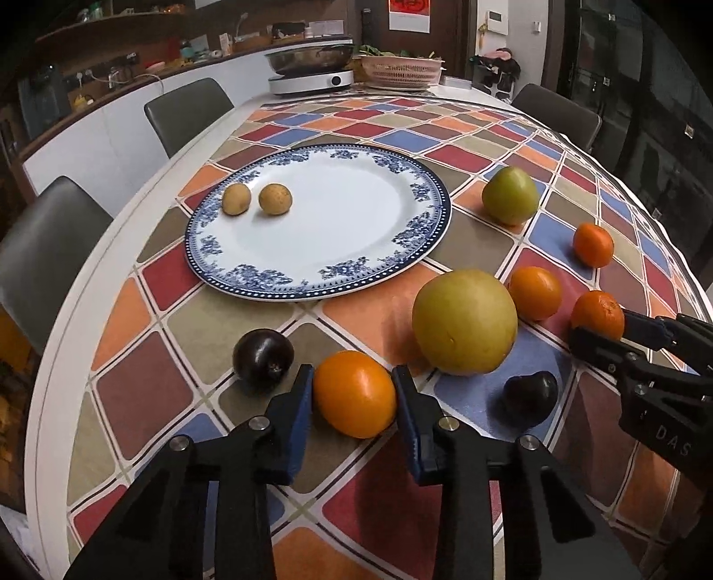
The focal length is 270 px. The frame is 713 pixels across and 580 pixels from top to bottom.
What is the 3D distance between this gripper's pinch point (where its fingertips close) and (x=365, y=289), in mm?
53

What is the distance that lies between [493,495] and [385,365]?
0.278 ft

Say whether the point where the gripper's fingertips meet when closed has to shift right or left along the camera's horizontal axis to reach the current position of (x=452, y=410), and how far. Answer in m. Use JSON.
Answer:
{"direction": "right", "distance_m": 0.047}

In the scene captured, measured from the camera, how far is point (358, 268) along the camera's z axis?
0.515 ft

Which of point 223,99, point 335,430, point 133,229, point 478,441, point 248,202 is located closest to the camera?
point 478,441

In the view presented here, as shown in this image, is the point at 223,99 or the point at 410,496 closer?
the point at 410,496

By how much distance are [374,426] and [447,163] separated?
11.10 inches

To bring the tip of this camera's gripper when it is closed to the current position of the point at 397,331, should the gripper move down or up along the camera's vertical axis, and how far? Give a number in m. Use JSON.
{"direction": "up", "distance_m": 0.020}

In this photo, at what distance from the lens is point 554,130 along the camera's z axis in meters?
0.50

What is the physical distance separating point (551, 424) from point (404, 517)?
8.7 cm

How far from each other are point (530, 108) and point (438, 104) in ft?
1.35

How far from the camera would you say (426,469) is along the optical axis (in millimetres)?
64

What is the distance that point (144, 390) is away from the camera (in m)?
0.12

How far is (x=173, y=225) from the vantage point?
0.726 feet

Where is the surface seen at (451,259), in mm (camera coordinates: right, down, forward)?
(66, -30, 175)

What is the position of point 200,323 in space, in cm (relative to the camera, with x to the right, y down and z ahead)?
(-9.5, 1.2, 15.1)

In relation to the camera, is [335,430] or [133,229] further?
[133,229]

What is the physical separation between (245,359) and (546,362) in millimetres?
158

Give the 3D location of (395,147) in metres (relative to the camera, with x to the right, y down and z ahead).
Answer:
(0.051, -0.193, 0.295)

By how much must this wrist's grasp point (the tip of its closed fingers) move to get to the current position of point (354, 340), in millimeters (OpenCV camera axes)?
(1, -16, 11)

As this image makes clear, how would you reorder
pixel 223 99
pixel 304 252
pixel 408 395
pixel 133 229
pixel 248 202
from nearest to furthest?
1. pixel 408 395
2. pixel 304 252
3. pixel 248 202
4. pixel 133 229
5. pixel 223 99

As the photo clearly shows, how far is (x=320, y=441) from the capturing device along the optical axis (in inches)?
4.36

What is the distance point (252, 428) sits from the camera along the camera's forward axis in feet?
0.24

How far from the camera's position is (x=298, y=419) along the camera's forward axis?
82mm

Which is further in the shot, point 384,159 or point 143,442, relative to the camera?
point 384,159

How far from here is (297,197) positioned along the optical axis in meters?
0.22

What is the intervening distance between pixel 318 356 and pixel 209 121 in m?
0.90
